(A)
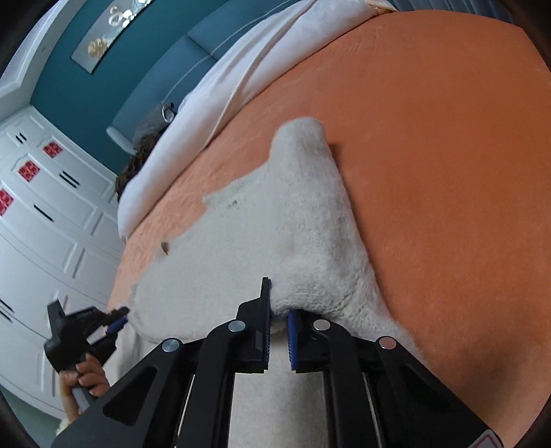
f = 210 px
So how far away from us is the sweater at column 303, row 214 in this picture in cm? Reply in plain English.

From the viewpoint of this photo, the sweater at column 303, row 214 is 13.6 cm away.

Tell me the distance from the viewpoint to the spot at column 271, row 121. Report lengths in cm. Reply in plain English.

In camera coordinates, the spot at column 271, row 121 has a depth of 36.7 cm.

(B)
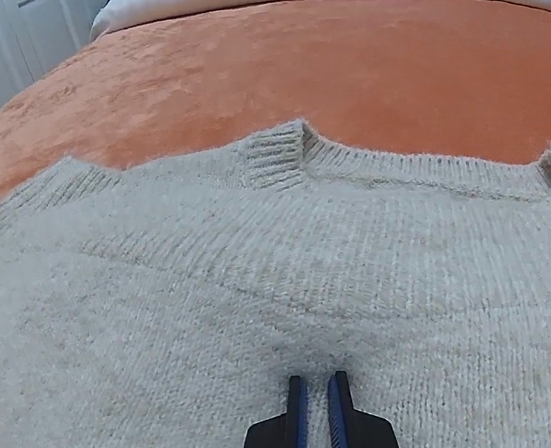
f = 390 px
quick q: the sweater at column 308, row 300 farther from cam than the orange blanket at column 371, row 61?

No.

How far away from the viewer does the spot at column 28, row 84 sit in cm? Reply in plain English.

The spot at column 28, row 84 lies at roughly 124.7 cm from the camera.

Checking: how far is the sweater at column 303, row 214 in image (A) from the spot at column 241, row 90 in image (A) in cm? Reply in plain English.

The sweater at column 303, row 214 in image (A) and the spot at column 241, row 90 in image (A) sit about 65.5 cm from each other.

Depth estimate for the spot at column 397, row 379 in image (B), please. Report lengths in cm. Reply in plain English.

The camera sees the spot at column 397, row 379 in image (B) at a depth of 10.1 cm.

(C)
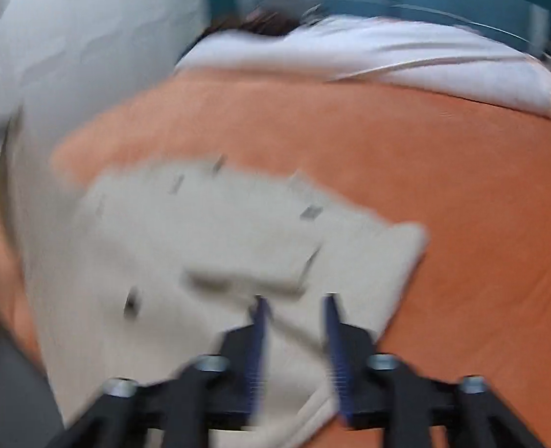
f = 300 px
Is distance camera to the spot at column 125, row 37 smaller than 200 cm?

Yes.

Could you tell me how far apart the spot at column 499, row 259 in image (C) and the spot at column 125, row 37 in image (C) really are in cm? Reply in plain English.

The distance from the spot at column 499, row 259 in image (C) to the spot at column 125, row 37 in image (C) is 193.6 cm.

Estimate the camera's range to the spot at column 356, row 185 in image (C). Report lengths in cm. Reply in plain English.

The distance between the lens and the spot at column 356, row 185 in image (C) is 47.0 cm.

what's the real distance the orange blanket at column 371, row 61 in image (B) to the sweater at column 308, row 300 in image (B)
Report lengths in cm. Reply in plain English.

The Euclidean distance from the orange blanket at column 371, row 61 in image (B) to the sweater at column 308, row 300 in image (B) measures 29.1 cm.

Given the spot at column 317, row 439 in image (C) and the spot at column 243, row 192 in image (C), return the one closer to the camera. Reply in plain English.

Of the spot at column 317, row 439 in image (C) and the spot at column 243, row 192 in image (C), the shallower in depth is the spot at column 317, row 439 in image (C).

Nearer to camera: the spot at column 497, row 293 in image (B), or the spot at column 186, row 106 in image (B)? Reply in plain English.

Between the spot at column 186, row 106 in image (B) and the spot at column 497, row 293 in image (B), the nearer to the camera turns out to be the spot at column 497, row 293 in image (B).

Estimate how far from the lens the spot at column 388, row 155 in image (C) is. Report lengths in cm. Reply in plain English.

The spot at column 388, row 155 in image (C) appears at a camera distance of 54.5 cm.

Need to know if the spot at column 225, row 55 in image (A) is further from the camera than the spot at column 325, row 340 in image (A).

Yes.

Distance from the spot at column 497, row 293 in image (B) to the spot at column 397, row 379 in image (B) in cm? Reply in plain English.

Between the spot at column 397, row 379 in image (B) and the spot at column 497, row 293 in image (B), the distance is 5.0 cm.

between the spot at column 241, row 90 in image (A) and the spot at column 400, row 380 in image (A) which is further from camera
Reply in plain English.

Comparing how far the spot at column 241, row 90 in image (A) and the spot at column 400, row 380 in image (A) are from the camera, the farther is the spot at column 241, row 90 in image (A).

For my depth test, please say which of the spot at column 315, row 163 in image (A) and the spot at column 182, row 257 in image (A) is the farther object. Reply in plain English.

Comparing how far the spot at column 315, row 163 in image (A) and the spot at column 182, row 257 in image (A) are from the camera, the farther is the spot at column 182, row 257 in image (A).

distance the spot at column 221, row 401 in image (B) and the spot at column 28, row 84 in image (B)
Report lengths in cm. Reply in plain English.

The distance from the spot at column 221, row 401 in image (B) to the spot at column 28, row 84 in image (B) is 162.1 cm.

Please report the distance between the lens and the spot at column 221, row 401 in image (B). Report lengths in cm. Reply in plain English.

The distance between the lens and the spot at column 221, row 401 in image (B) is 10.3 cm.

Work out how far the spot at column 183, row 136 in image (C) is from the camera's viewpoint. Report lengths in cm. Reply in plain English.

The range from the camera to the spot at column 183, row 136 in image (C) is 63.7 cm.

